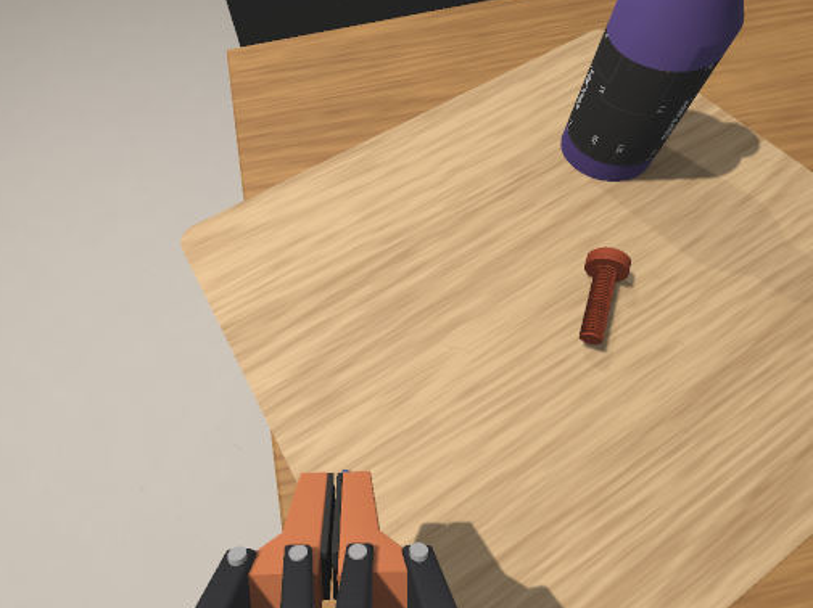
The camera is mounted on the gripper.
Q: The gripper should point straight at the bolt. How far must it move in each in-plane direction? (in inches) Round it.
A: Right: 5 inches / up: 1 inch
Q: Left or right of the gripper: the bottle?
A: Right
Q: How far must you still advance to be level with the bolt? (in inches) Round it.
A: 4 inches
Q: offset fingertips→the point at (498, 20), gripper frame, all three axes
(in inches) Round it.
A: Right: 5 inches / up: 9 inches / forward: 12 inches
Q: What distance along the pointing axis separates the jaws from the point at (470, 131)? (in inches) Round it.
A: 9 inches
Q: Side of the point at (247, 351) with respect to the end effector: left or right?
A: Left
